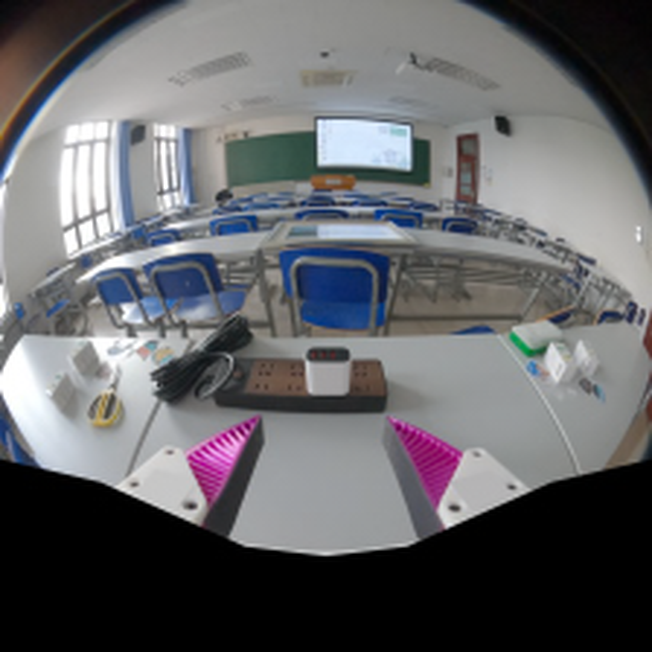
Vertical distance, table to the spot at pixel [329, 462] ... 0 millimeters.
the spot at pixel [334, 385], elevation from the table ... 46 millimeters.
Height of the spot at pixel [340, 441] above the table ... 0 millimeters.
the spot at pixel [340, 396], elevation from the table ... 30 millimeters.
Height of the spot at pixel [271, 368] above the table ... 30 millimeters.
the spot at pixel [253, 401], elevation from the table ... 15 millimeters.
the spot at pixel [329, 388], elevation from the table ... 43 millimeters.
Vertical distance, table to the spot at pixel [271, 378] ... 30 millimeters.
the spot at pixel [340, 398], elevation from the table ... 26 millimeters.
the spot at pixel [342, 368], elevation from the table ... 74 millimeters.
